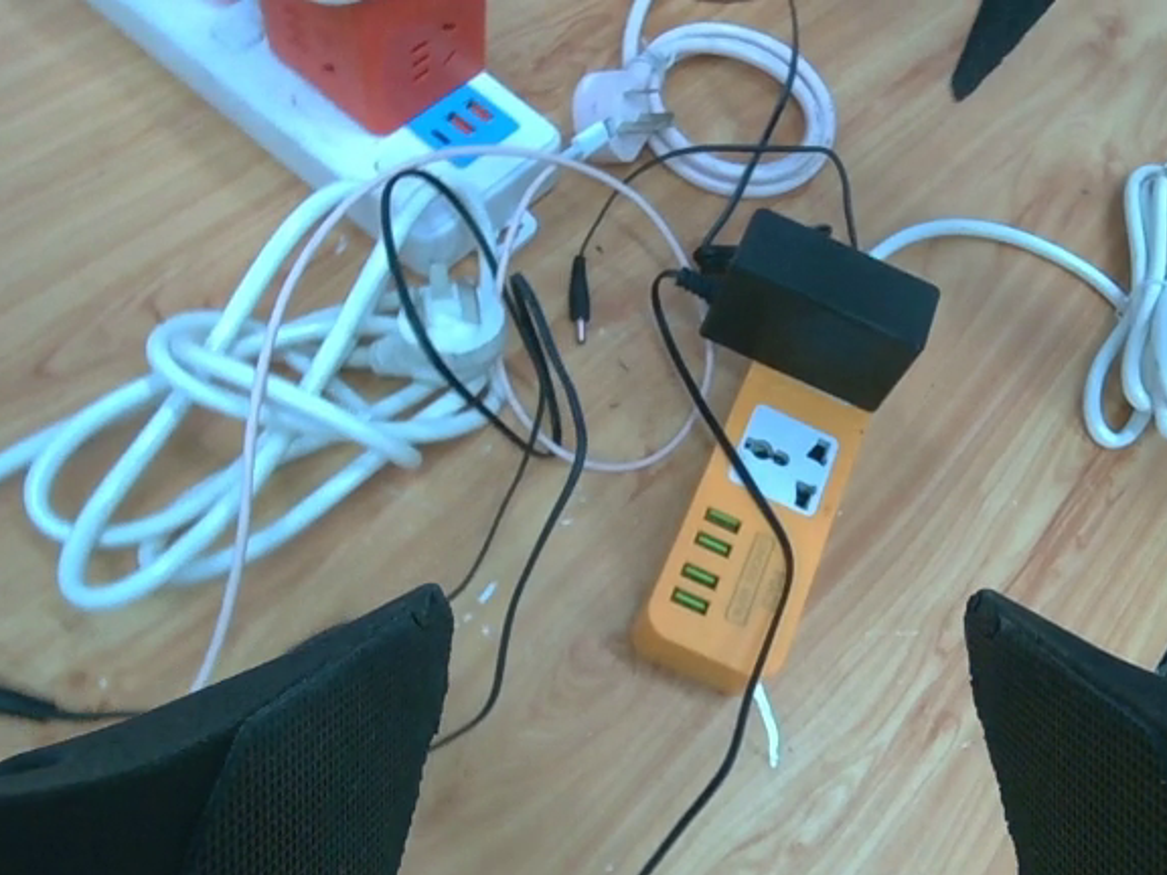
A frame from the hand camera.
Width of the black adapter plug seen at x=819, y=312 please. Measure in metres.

0.05 metres

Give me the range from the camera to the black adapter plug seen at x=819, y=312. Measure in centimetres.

29 centimetres

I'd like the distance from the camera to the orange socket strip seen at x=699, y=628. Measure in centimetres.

28 centimetres

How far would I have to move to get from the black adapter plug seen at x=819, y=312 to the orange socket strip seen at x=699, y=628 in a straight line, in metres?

0.11 metres

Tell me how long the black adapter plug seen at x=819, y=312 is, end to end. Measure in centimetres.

7 centimetres

